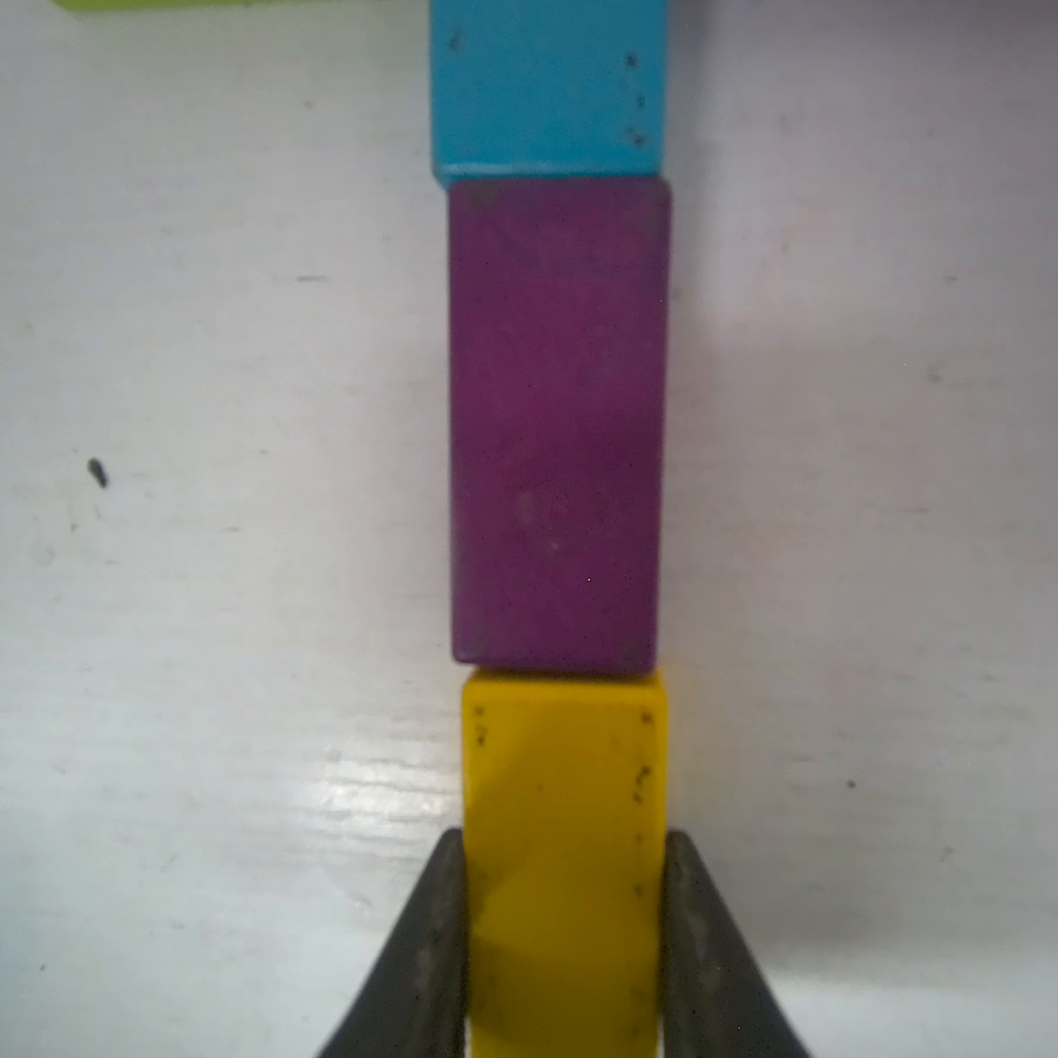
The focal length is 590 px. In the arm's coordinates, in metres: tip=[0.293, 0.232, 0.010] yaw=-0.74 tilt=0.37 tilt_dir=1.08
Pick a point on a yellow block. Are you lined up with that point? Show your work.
Yellow block: at (565, 778)
Going straight down, the gripper lands at: (561, 863)
Offset right in the image ≈ 0.002 m
Offset up in the image ≈ 0.020 m
Image right, in the arm's axes = (cos(yaw), sin(yaw)) = (cos(-0.74), sin(-0.74)) = (0.738, -0.674)
Image up, in the arm's axes = (-sin(yaw), cos(yaw)) = (0.674, 0.738)
Move = offset right × image right + offset up × image up = 0.002 × (0.738, -0.674) + 0.020 × (0.674, 0.738) = (0.015, 0.013) m
New position = tip + move = (0.293, 0.232) + (0.015, 0.013) = (0.308, 0.245) m
Length of the move = √(0.015² + 0.013²) = 0.01985 m
Lined up (within 0.02 m)? 0.01985 < 0.02, so yes
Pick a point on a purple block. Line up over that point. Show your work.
Purple block: at (556, 420)
Going straight down, the gripper lands at: (561, 863)
Offset right in the image ≈ 0.000 m
Offset up in the image ≈ 0.065 m
Image right, in the arm's axes = (cos(yaw), sin(yaw)) = (cos(-0.74), sin(-0.74)) = (0.738, -0.674)
Image up, in the arm's axes = (-sin(yaw), cos(yaw)) = (0.674, 0.738)
Move = offset right × image right + offset up × image up = 0.000 × (0.738, -0.674) + 0.065 × (0.674, 0.738) = (0.044, 0.048) m
New position = tip + move = (0.293, 0.232) + (0.044, 0.048) = (0.337, 0.280) m
Length of the move = √(0.044² + 0.048²) = 0.065 m
Lined up already (within 0.02 m)? 0.065 ≥ 0.02, so no
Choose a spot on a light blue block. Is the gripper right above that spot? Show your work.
Light blue block: at (547, 85)
Going straight down, the gripper lands at: (561, 863)
Offset right in the image ≈ -0.002 m
Offset up in the image ≈ 0.103 m
Image right, in the arm's axes = (cos(yaw), sin(yaw)) = (cos(-0.74), sin(-0.74)) = (0.738, -0.674)
Image up, in the arm's axes = (-sin(yaw), cos(yaw)) = (0.674, 0.738)
Move = offset right × image right + offset up × image up = -0.002 × (0.738, -0.674) + 0.103 × (0.674, 0.738) = (0.068, 0.077) m
New position = tip + move = (0.293, 0.232) + (0.068, 0.077) = (0.361, 0.309) m
Length of the move = √(0.068² + 0.077²) = 0.103 m
Lined up (within 0.02 m)? 0.103 ≥ 0.02, so no
